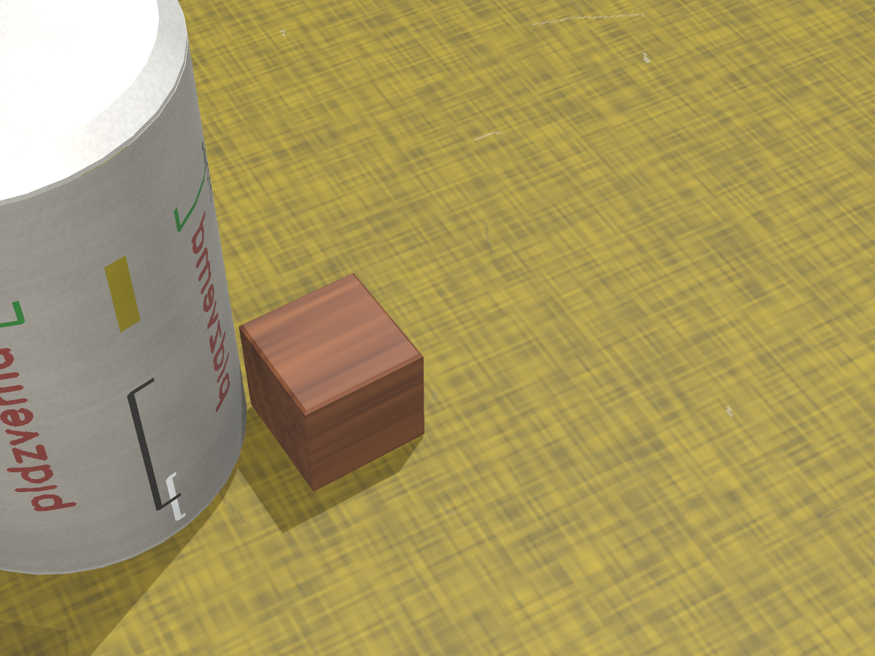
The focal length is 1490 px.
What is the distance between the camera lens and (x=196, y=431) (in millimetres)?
290

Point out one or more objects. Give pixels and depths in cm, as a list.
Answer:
- cube (334, 380): 29.9 cm

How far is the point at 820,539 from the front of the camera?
30.7 cm

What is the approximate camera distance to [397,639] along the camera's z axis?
29.2cm

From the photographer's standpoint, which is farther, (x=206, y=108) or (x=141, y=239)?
(x=206, y=108)

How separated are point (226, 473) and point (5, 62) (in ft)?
0.349

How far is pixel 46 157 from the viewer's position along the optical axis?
0.733ft

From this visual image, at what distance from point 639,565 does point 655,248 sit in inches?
3.56

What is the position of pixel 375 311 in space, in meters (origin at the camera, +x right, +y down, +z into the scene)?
(-0.013, -0.003, 0.311)

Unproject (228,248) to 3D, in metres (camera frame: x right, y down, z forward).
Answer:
(-0.051, -0.019, 0.361)

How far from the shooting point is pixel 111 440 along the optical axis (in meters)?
0.272

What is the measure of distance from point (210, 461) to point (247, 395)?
3.4 cm

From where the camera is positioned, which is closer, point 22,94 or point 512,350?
point 22,94

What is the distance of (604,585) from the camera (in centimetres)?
30.0

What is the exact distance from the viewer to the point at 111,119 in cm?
22.9

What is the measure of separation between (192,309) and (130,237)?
3.0 centimetres

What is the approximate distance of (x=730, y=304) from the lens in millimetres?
350

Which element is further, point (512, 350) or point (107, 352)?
point (512, 350)
